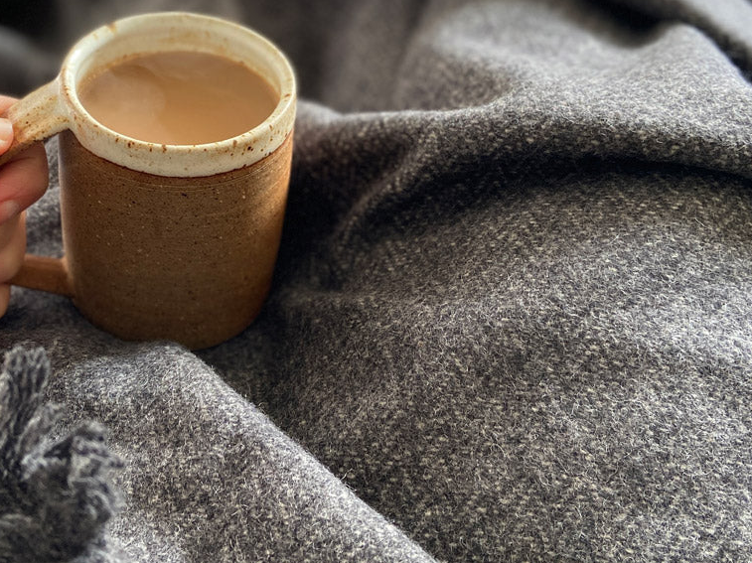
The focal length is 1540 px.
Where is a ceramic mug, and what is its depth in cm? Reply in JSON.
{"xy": [159, 194], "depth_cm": 53.1}
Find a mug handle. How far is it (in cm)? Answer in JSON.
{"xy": [25, 133], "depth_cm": 54.4}
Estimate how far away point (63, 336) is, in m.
0.576
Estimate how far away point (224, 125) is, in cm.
57.4
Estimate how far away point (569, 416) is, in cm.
53.4
